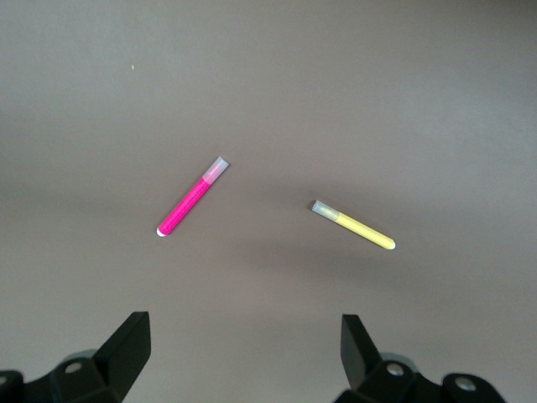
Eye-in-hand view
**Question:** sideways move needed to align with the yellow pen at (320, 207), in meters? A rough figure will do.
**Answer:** Right: 0.08 m

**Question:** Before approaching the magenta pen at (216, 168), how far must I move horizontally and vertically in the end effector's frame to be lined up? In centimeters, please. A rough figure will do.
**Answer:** Left: 5 cm, up: 7 cm

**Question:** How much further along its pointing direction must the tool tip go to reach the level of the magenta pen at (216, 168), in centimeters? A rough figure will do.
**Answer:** 26 cm

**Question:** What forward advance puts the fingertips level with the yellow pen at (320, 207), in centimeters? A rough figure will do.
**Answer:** 28 cm

